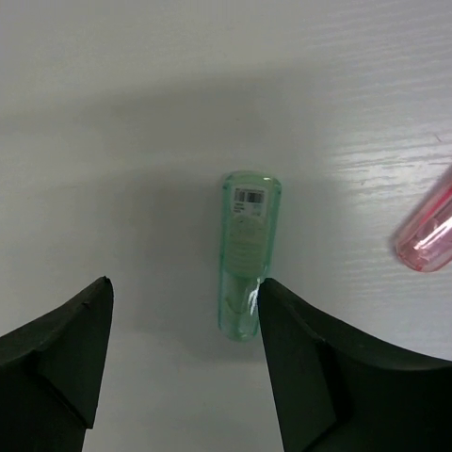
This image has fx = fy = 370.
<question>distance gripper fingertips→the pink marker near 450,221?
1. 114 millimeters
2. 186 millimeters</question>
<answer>1.</answer>
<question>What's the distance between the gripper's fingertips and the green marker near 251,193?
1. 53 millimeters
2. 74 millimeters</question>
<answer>1.</answer>
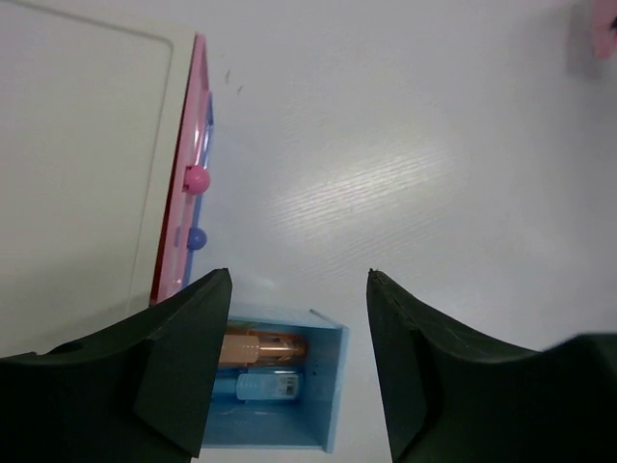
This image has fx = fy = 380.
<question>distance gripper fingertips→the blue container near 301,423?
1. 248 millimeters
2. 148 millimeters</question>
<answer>2.</answer>
